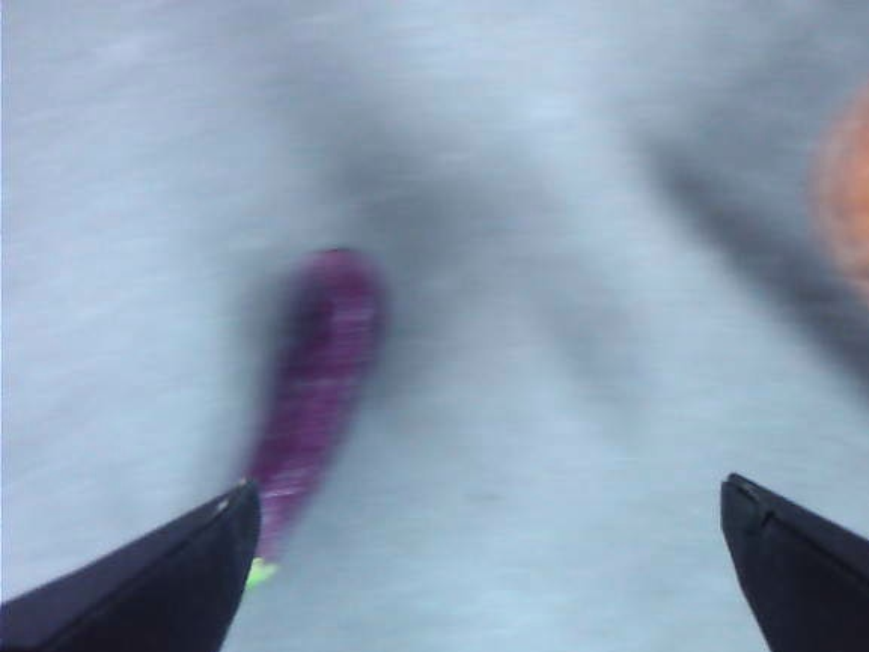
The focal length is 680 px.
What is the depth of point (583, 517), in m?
0.31
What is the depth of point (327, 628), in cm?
30.7
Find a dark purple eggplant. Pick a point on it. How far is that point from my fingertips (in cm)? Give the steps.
Where the fingertips would meet: at (492, 500), depth ≈ 13.3 cm
Dark purple eggplant: at (312, 383), depth ≈ 30.3 cm
Forward = object depth - fingertip depth = 30.3 - 13.3 = 17.0 cm
Right of the fingertips ≈ -8.0 cm
Down from the fingertips ≈ -1.8 cm
Distance = √(forward² + right² + down²) = √(17.0² + (-8.0)² + (-1.8)²) = 18.9 cm
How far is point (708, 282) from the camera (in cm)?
33.6
